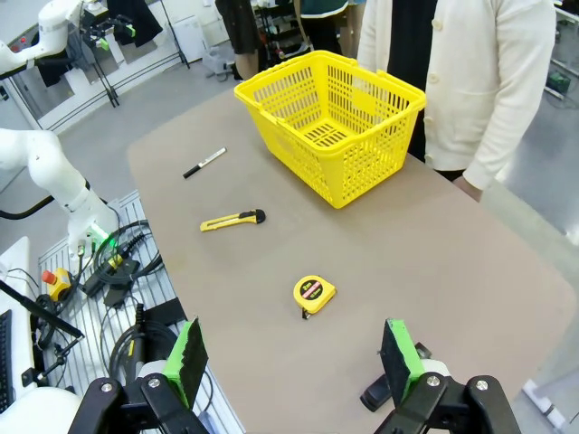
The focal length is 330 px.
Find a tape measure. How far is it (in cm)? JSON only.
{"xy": [314, 291], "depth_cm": 53.3}
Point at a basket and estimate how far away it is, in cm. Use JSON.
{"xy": [336, 121], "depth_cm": 82.1}
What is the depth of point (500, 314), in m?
0.453
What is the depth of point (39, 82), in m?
3.003
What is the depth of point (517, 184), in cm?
169.3
